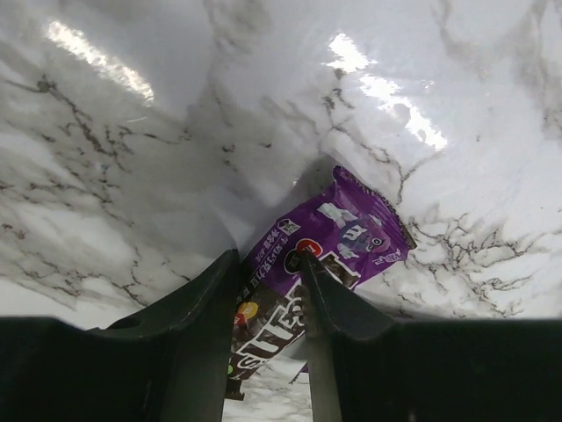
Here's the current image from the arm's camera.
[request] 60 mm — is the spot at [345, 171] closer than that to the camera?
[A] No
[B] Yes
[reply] A
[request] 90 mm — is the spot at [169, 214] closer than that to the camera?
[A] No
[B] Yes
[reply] A
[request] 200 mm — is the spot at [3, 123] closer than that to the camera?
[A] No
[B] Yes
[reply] B
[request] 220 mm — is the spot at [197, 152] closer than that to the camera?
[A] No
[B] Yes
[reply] B
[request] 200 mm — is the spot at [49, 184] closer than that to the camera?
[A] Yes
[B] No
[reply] A
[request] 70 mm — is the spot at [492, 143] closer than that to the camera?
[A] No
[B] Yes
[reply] A
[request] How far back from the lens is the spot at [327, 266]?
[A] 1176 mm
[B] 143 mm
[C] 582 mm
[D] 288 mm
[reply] B
